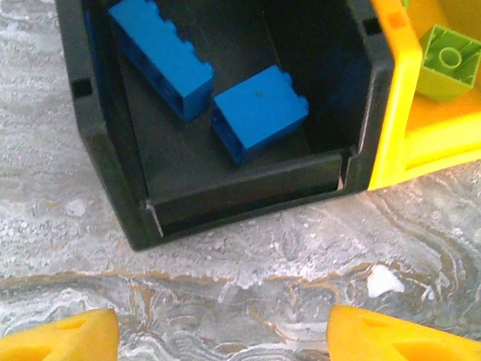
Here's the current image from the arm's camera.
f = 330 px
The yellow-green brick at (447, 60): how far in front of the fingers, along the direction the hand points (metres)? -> About 0.143 metres along the axis.
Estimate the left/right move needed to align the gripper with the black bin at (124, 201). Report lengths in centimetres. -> It comes to 3.9 centimetres to the left.
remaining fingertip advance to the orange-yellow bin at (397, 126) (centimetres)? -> About 7.5 centimetres along the axis.
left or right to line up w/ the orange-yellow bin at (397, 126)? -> Right for the orange-yellow bin at (397, 126).
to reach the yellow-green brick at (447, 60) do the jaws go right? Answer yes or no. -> Yes
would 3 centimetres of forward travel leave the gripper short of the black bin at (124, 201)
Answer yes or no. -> Yes
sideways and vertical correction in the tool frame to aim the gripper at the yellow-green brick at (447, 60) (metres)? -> The gripper should go 0.134 metres to the right and 0.064 metres up.
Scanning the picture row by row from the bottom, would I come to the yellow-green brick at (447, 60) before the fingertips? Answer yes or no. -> No.
